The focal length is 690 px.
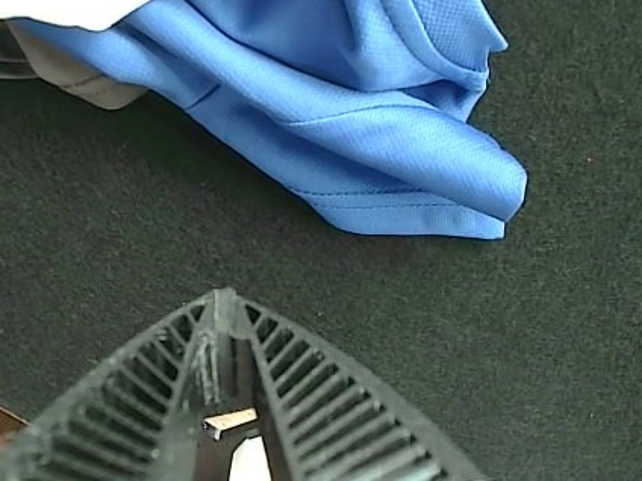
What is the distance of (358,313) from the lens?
0.298 m

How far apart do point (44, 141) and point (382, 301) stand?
0.152 m

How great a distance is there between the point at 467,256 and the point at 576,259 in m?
0.046

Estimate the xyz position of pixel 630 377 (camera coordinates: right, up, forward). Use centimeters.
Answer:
(13.4, -5.9, 30.8)

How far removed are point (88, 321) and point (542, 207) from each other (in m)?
0.195

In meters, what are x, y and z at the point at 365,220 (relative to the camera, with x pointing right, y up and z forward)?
(0.017, 0.008, 0.262)

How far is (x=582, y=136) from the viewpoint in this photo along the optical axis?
11.11 inches

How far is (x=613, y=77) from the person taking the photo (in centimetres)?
27.6

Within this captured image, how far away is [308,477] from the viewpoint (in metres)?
0.089

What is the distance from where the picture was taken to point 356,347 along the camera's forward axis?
0.998 feet

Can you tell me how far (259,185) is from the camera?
10.59 inches

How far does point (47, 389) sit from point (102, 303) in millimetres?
49

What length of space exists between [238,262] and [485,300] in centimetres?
10.7

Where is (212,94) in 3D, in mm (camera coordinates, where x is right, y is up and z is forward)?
(-37, 50, 231)

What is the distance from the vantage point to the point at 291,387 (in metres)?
0.107

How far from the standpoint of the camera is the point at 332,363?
4.30 inches

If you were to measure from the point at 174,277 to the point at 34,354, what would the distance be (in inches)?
2.86

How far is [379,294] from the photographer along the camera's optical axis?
0.969ft
